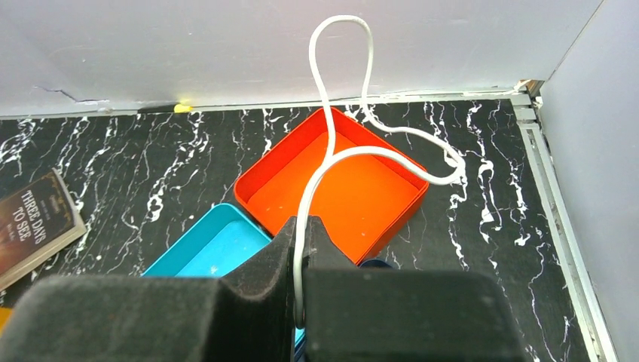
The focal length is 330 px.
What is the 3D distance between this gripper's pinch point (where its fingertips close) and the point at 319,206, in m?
0.301

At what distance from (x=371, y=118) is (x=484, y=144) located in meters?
0.169

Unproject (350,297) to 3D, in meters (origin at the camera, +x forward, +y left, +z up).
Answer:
(0.032, -0.003, -0.011)

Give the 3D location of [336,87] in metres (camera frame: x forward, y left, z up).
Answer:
(0.534, -0.027, 0.157)

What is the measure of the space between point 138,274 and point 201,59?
0.324 meters

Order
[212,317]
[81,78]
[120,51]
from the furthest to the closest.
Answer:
[81,78], [120,51], [212,317]

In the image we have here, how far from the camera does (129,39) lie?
47.4 centimetres

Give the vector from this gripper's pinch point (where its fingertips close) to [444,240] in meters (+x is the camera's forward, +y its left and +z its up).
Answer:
(0.262, -0.165, -0.053)

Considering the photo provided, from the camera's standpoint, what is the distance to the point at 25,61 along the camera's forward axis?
519mm

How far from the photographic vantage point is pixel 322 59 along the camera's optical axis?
48.8 centimetres

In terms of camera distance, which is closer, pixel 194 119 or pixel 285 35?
pixel 285 35

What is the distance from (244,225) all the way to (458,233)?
0.281 meters

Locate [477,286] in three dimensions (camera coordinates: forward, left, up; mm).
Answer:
(33, -16, -11)

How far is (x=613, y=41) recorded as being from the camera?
0.373m

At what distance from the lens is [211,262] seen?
42.7 centimetres

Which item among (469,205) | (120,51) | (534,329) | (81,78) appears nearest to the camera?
(534,329)

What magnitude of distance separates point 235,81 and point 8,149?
419 mm

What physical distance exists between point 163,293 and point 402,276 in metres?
0.024

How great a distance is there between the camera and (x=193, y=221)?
1.511ft

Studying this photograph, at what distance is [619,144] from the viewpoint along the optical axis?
0.360 meters

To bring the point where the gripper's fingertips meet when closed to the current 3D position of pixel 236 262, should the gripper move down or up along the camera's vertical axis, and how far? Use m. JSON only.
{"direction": "down", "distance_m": 0.084}

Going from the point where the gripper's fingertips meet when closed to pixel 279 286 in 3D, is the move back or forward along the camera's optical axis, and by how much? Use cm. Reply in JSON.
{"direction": "back", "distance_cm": 8.1}

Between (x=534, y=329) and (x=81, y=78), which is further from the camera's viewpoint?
(x=81, y=78)

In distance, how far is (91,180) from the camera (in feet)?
1.685

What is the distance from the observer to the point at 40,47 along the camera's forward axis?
0.493m

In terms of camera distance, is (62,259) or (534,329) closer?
(534,329)

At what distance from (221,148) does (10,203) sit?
332 millimetres
